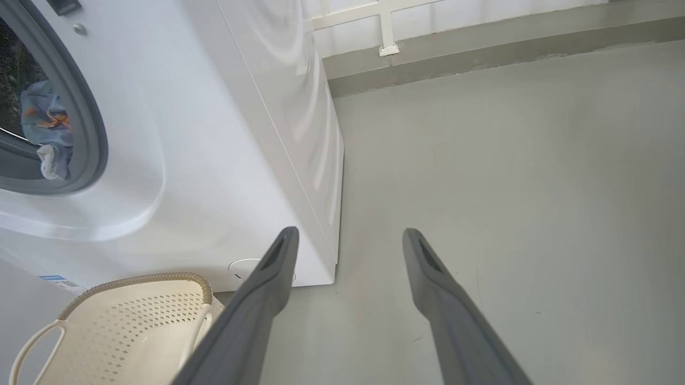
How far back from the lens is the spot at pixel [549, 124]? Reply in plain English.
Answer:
The depth is 49.6 centimeters.
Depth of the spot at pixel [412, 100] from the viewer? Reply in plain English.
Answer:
The camera is 65.2 centimeters from the spot at pixel [412, 100].
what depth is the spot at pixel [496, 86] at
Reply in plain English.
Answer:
Estimated at 60.8 centimeters.
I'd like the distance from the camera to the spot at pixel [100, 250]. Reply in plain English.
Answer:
Around 36.1 centimeters.
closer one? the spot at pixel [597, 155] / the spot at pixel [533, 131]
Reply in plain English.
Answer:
The spot at pixel [597, 155] is in front.
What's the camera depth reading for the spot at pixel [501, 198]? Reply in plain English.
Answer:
I'd say 42.3 centimeters.
